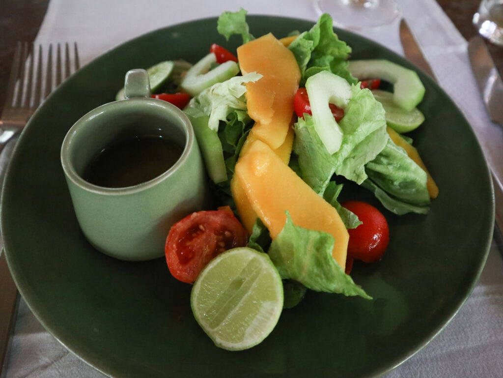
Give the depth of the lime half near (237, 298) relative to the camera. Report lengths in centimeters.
22.1
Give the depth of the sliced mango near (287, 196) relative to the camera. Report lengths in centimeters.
23.7
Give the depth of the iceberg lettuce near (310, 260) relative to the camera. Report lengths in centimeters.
22.4
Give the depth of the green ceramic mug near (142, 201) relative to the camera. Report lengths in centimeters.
23.0
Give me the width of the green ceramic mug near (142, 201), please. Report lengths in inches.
2.4
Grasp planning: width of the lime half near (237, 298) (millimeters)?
41
